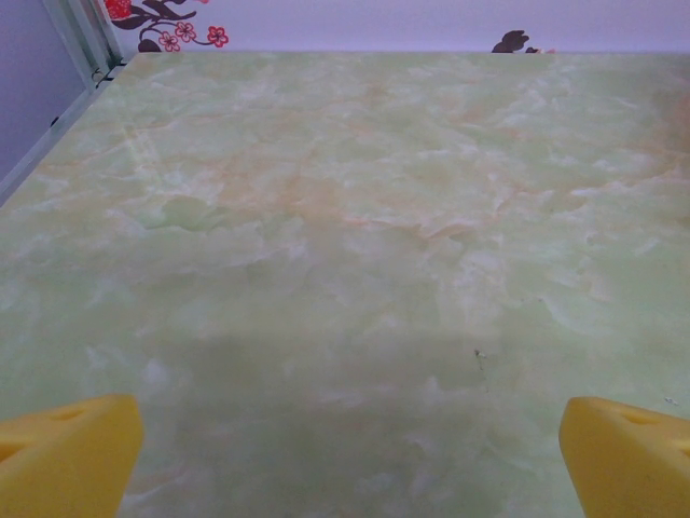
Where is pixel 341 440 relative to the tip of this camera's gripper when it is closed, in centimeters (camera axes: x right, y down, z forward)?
(-0.3, 3.8, 6.3)

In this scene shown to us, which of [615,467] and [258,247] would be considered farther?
[258,247]

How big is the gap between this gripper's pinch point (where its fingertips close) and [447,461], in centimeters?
8.0

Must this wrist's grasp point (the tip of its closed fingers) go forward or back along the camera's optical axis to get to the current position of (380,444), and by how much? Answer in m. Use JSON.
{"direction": "forward", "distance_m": 0.061}

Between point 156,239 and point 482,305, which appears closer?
point 482,305

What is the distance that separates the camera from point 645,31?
0.386 meters

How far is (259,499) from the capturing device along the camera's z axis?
145 millimetres

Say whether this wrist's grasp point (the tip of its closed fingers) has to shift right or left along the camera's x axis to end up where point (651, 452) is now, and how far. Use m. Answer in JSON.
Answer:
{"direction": "right", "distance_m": 0.048}

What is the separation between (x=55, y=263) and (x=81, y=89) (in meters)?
0.273

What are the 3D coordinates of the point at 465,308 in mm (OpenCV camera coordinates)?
(55, 23, 195)

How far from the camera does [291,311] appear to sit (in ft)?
0.643

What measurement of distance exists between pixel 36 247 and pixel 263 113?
0.555 feet

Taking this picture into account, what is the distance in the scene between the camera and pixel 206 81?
1.138ft

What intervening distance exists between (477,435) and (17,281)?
8.99 inches

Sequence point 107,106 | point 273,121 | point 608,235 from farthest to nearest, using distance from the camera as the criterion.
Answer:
point 107,106
point 273,121
point 608,235

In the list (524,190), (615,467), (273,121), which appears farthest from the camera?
(273,121)

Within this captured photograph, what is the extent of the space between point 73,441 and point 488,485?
0.131 meters

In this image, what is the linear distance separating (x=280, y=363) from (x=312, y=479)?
48mm

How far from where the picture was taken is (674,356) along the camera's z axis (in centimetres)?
17.6

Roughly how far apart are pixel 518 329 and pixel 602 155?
154 millimetres

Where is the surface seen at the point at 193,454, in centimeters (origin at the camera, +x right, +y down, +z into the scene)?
(-5.6, 7.3, 15.6)

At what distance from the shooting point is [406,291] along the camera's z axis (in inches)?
7.95

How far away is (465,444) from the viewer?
0.156 meters

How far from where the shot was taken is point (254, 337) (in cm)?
18.8

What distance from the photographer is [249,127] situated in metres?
0.299

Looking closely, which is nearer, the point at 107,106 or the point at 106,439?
the point at 106,439

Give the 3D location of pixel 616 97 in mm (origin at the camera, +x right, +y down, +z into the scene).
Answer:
(203, -120, 314)
